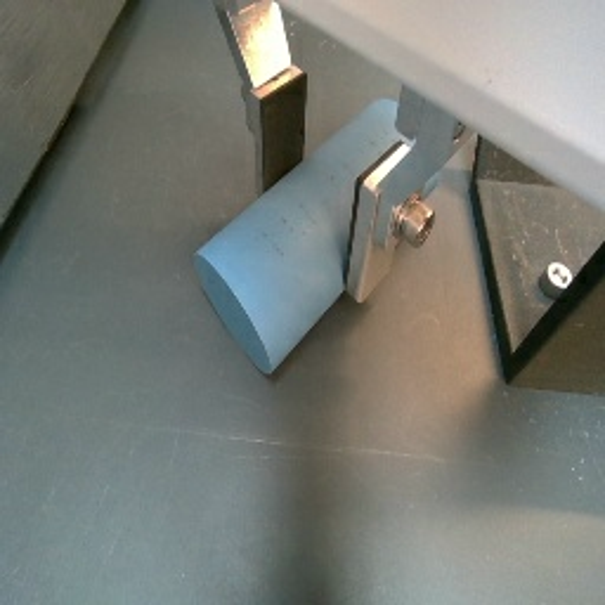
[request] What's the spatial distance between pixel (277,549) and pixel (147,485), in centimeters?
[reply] approximately 4 cm
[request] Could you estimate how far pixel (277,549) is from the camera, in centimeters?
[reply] approximately 11 cm
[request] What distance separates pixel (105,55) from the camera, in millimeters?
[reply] approximately 222 mm
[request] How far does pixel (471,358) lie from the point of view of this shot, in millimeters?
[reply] approximately 142 mm
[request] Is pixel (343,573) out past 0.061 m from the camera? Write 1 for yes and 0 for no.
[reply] 1
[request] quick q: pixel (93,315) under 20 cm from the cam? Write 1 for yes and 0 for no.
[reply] 1
